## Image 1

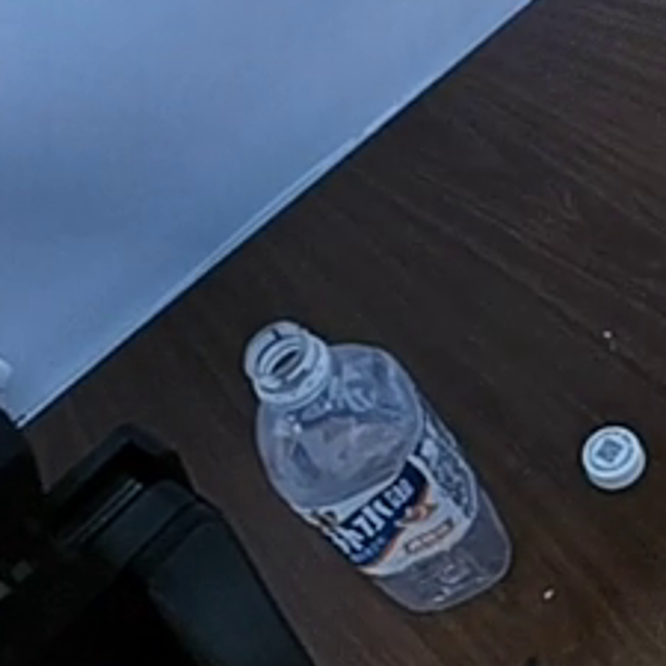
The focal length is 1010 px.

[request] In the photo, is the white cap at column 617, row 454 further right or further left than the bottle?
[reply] right
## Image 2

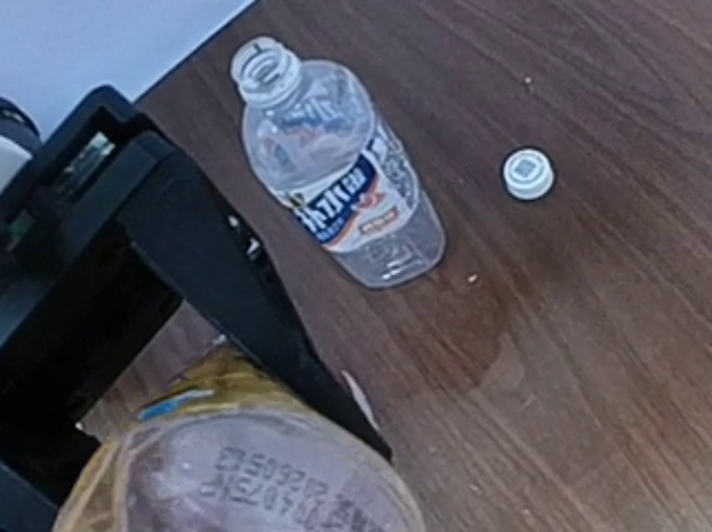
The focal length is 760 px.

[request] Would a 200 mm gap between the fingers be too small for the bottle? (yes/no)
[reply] no
